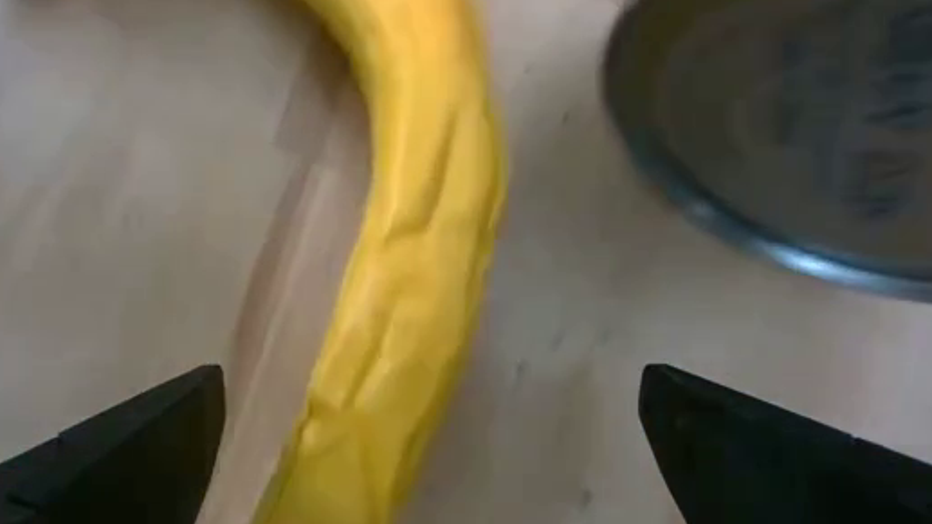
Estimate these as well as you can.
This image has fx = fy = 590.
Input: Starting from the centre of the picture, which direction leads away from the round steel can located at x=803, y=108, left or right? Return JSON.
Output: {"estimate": "left"}
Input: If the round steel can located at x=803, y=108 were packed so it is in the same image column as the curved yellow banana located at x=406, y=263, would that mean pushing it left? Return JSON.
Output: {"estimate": "yes"}
